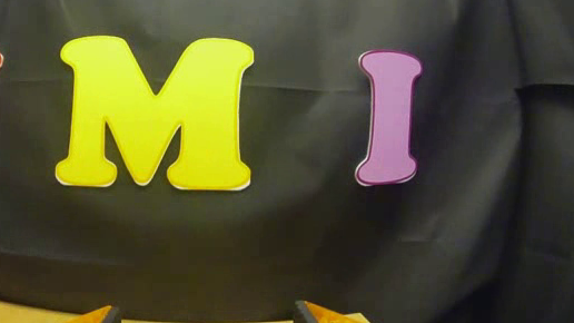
The point at (149, 47) nearer to the lens than the point at (366, 42)? (yes/no)
=> Yes.
Please compute the straight-line distance between the point at (372, 142) and the point at (149, 47). Round it.
=> 46 cm.
What's the as-the-crow-flies distance from the point at (366, 42) to the point at (308, 167)? Round it.
=> 32 cm.
Quick one: depth of the point at (372, 142)? Round it.
=> 68 cm.
Compute the depth of the point at (283, 205) in camera coordinates. Round it.
=> 63 cm.
